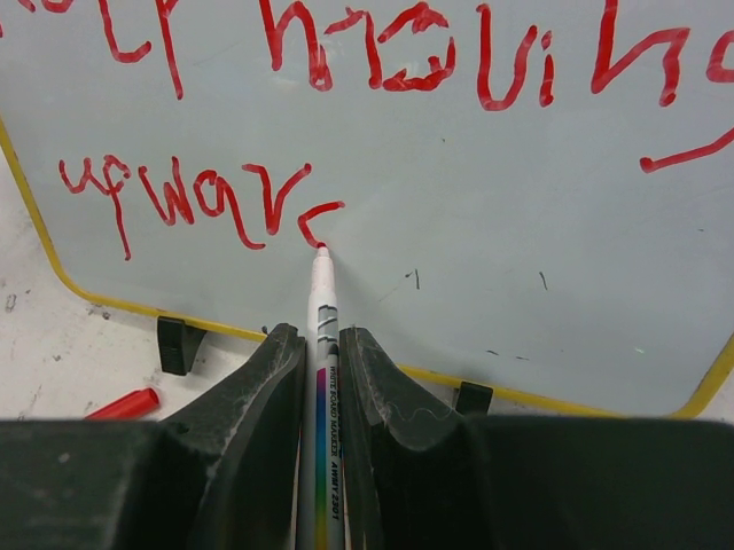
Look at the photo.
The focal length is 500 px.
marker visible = YES
